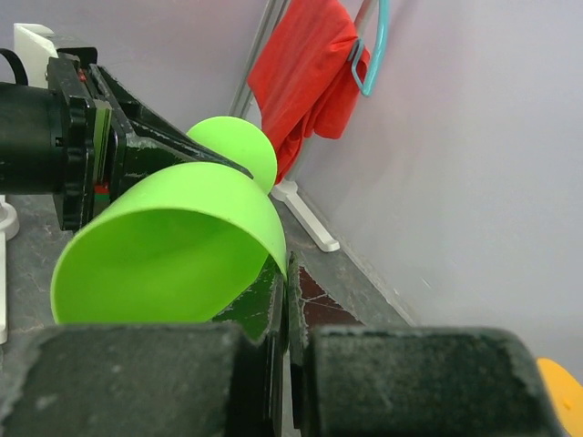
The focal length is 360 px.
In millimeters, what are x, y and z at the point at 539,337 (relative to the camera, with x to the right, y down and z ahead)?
(389, 184, 551)

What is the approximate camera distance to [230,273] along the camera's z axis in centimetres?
18.6

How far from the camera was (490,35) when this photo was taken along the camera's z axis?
498 mm

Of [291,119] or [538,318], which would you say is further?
[538,318]

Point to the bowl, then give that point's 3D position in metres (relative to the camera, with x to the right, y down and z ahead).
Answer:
[173, 245], at (-0.059, 0.013, 0.179)

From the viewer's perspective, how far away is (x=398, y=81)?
23.79 inches

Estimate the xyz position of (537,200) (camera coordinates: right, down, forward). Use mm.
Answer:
(354, -27, 505)

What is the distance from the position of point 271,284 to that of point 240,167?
0.164m

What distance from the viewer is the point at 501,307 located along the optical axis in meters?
0.577

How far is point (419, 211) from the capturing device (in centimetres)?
63.2

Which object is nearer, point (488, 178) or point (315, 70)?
point (315, 70)

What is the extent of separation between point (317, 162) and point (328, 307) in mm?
698

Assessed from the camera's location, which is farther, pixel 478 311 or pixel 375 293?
pixel 375 293

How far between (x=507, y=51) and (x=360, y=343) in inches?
23.38

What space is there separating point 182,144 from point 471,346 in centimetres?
20.8

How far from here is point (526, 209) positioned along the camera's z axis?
1.701 feet

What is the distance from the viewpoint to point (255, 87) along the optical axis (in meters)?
0.685

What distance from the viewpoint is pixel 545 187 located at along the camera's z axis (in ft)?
1.626
